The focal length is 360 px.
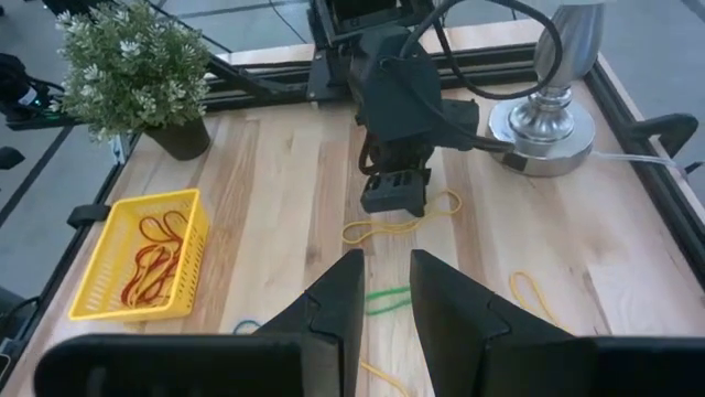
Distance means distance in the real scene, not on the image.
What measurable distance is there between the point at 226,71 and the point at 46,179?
1912mm

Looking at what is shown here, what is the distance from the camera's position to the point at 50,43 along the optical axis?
8.673 feet

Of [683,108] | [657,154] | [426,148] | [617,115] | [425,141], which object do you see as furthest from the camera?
[683,108]

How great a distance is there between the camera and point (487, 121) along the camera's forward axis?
0.510 m

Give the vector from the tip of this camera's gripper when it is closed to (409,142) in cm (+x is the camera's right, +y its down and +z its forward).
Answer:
(4.3, -7.5, 24.0)

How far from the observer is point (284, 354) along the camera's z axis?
3.6 cm

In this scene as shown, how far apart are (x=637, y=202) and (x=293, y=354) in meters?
0.496

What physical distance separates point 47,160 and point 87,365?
2498mm

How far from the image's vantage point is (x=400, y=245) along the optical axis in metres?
0.417

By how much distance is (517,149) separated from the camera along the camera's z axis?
0.435 metres

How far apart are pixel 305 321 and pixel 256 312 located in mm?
359

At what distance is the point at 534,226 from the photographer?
16.03 inches

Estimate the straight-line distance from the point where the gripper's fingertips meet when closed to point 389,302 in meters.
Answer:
0.285

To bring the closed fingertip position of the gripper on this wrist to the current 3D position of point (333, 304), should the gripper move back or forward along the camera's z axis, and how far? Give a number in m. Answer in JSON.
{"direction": "back", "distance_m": 0.039}

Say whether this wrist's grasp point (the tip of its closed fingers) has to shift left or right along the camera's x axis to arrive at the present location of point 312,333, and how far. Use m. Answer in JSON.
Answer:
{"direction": "left", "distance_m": 0.018}

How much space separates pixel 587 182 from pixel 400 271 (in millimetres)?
255

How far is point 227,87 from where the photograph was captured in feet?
2.027

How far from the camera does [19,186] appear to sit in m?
1.815

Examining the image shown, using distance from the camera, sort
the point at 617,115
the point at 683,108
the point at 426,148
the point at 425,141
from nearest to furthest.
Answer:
1. the point at 425,141
2. the point at 426,148
3. the point at 617,115
4. the point at 683,108

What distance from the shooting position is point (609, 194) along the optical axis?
16.41 inches

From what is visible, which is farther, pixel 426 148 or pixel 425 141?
pixel 426 148

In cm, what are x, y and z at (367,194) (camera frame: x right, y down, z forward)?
(1.2, -0.6, 32.8)

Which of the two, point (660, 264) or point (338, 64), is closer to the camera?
point (660, 264)

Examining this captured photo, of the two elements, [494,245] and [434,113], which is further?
[494,245]

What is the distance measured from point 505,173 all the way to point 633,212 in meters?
0.143

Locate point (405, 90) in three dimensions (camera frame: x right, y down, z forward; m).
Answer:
(0.036, -0.078, 0.252)

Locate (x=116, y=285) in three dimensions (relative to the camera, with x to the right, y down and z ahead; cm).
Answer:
(-27.9, 9.8, 41.6)
